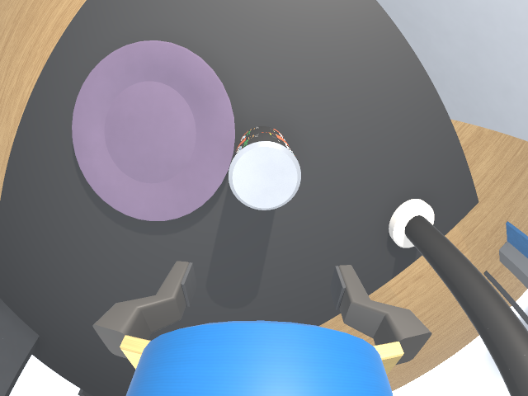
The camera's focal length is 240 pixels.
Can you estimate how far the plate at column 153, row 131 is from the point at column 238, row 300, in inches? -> approx. 13.3 inches
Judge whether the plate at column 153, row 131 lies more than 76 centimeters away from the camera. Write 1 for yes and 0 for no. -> 0
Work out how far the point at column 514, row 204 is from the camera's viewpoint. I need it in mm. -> approx. 1411 millimeters
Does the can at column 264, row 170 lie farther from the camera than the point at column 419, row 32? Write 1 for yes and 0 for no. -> 0
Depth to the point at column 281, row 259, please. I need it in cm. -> approx. 40.1 centimeters
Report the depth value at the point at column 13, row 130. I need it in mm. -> approx. 1069 millimeters
